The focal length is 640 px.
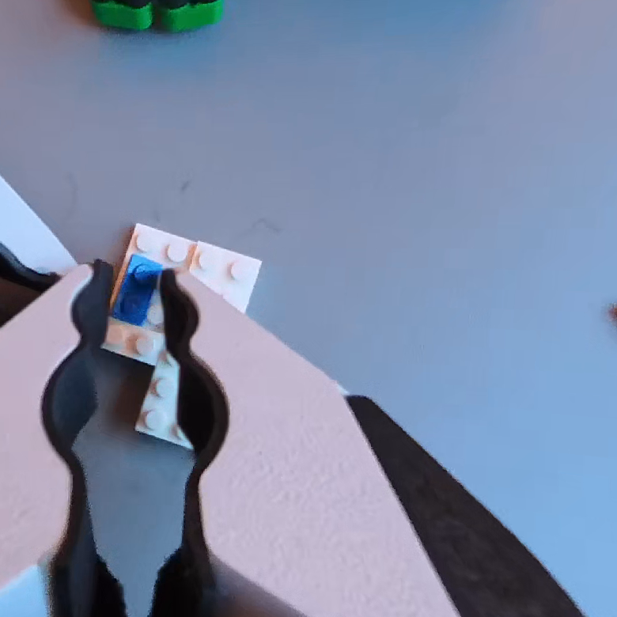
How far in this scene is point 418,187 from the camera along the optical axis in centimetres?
17.0

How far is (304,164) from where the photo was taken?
0.17 metres

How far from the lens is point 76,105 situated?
15.6 cm

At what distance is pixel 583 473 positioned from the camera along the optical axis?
172 millimetres

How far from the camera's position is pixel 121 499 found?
0.15m

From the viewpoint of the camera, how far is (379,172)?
0.553 feet

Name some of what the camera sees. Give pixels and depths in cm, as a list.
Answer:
- blue plate (138, 293): 15.1 cm

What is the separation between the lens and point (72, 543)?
0.221 ft

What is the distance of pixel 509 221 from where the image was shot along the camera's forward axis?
17.3 cm
